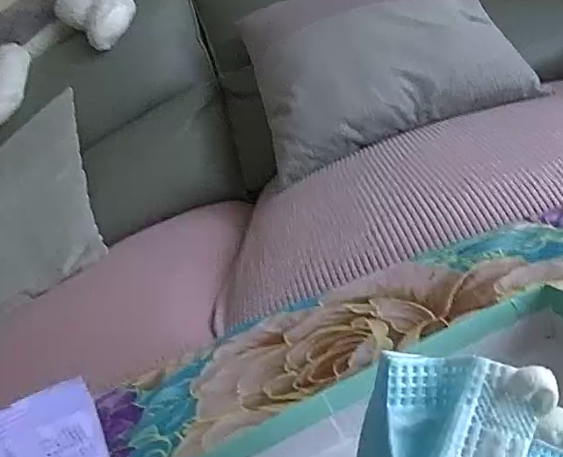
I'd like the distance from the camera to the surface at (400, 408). 114 millimeters
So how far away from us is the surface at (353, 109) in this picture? 763 millimeters
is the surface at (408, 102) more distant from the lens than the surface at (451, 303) yes
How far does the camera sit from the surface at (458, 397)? 108 millimeters
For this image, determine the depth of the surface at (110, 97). 1056 millimeters
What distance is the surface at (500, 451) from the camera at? 96 millimeters
